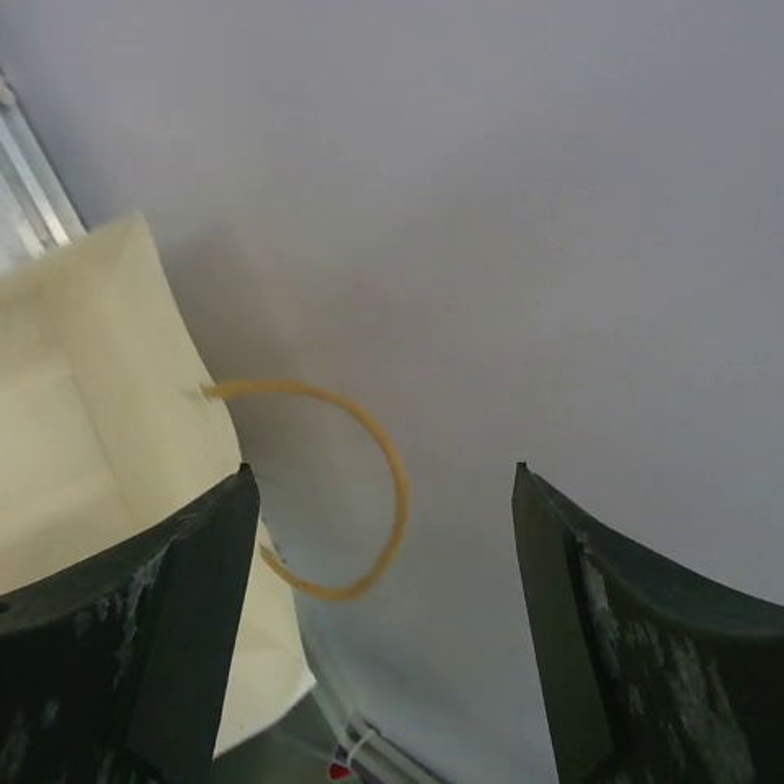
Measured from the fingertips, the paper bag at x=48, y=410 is 40.0 cm away.
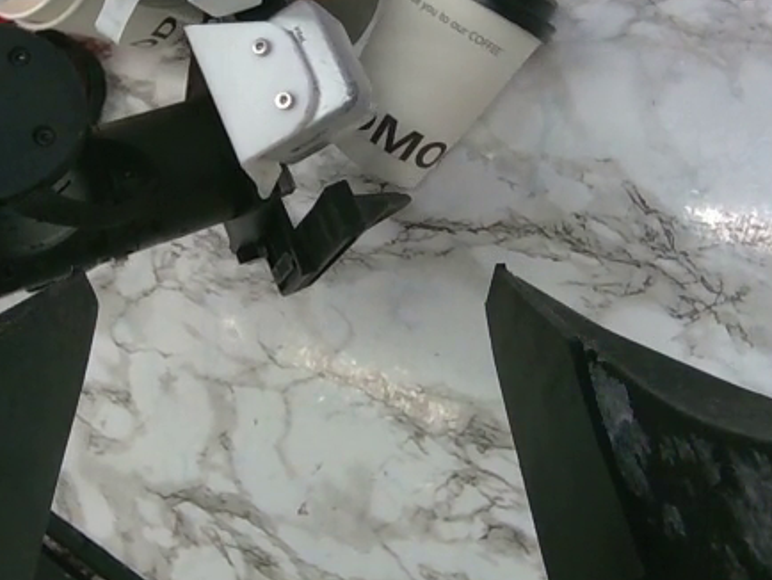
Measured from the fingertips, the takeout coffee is 22.0 cm away.
